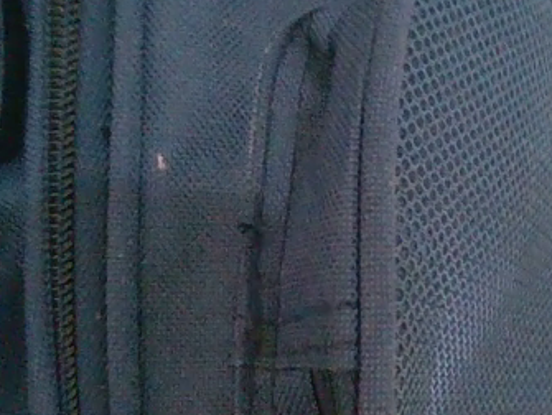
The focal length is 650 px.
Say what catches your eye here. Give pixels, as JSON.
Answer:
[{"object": "mesh side pocket", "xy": [529, 201]}]

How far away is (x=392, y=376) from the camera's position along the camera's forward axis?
8.2 centimetres

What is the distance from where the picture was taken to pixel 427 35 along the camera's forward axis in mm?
98

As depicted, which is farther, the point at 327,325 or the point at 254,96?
the point at 254,96

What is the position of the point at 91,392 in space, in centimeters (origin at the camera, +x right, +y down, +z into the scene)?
(-2.9, 3.0, 10.5)

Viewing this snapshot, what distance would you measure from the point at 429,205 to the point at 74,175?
0.06m

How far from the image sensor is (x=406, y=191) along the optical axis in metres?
0.09

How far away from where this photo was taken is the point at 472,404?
0.10 meters

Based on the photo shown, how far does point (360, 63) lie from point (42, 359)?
0.07 metres

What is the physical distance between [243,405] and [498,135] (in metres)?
0.06

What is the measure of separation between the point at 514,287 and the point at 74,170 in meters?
0.08

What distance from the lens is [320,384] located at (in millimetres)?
93

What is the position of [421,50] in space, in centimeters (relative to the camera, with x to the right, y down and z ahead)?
(2.2, -2.4, 9.7)

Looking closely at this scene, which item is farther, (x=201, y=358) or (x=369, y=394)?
(x=201, y=358)

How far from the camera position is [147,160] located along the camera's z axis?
0.11 meters

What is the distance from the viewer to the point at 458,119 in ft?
0.34

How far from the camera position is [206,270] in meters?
0.11
